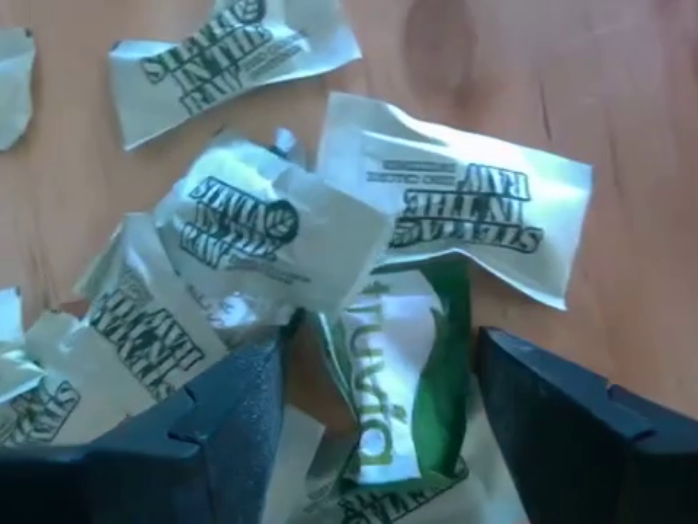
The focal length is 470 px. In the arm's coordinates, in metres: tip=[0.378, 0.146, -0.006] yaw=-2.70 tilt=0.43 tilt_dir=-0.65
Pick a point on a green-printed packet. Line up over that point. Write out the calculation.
Green-printed packet: at (397, 382)
Spot straight below the gripper: (388, 344)
Gap right in the image ~ 0.003 m
Gap up in the image ~ -0.007 m
Image right, in the arm's axes = (cos(yaw), sin(yaw)) = (cos(-2.70), sin(-2.70)) = (-0.904, -0.427)
Image up, in the arm's axes = (-sin(yaw), cos(yaw)) = (0.427, -0.904)
Move = gap right * image right + gap up * image up = 0.003 * (-0.904, -0.427) + (-0.007) * (0.427, -0.904) = (-0.006, 0.005) m
New position = tip + move = (0.378, 0.146) + (-0.006, 0.005) = (0.372, 0.151) m
Distance to move = sqrt((-0.006)**2 + 0.005**2) = 0.008 m
Lined up to begin with (within 0.02 m)? 0.008 < 0.02, so yes
